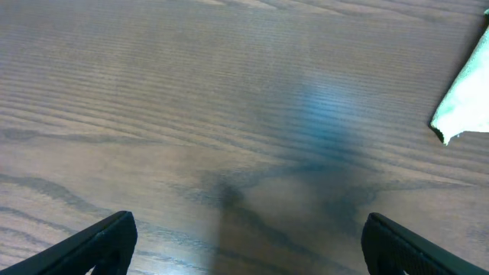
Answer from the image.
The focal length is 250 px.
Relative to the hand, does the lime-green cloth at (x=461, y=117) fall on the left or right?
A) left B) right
B) right
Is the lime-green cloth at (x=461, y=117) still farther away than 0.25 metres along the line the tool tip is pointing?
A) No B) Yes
A) No
